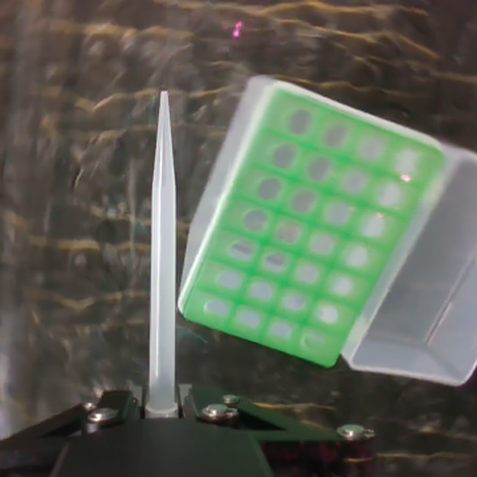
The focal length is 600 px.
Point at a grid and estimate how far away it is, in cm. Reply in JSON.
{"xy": [335, 174], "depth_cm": 27.6}
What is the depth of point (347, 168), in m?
0.276
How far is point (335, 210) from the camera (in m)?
0.282
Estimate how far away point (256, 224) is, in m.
0.286
